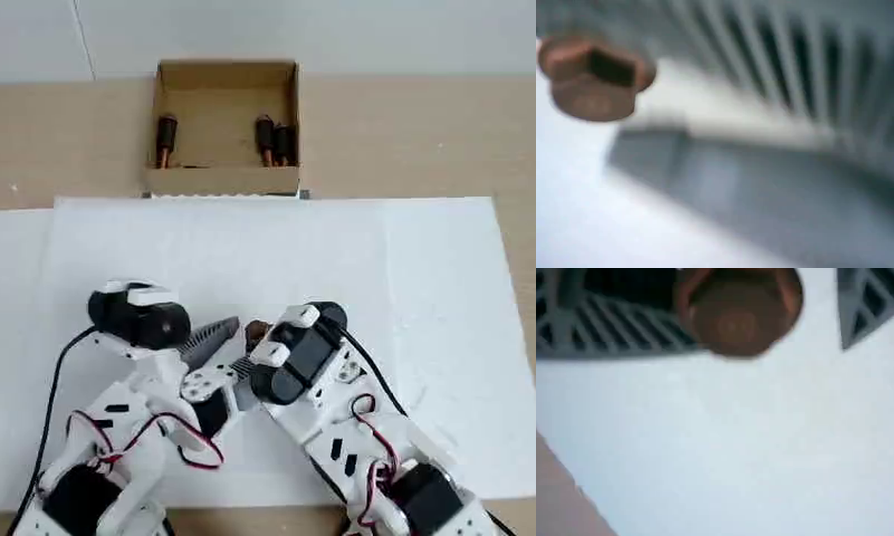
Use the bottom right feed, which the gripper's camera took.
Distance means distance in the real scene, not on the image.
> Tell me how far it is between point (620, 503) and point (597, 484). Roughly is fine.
2 centimetres
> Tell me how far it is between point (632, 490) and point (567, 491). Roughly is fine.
4 centimetres
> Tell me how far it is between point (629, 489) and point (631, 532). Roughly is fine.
3 centimetres
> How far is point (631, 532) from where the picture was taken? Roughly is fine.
20 centimetres
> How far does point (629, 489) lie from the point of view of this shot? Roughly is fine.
22 centimetres
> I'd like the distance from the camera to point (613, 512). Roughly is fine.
21 centimetres
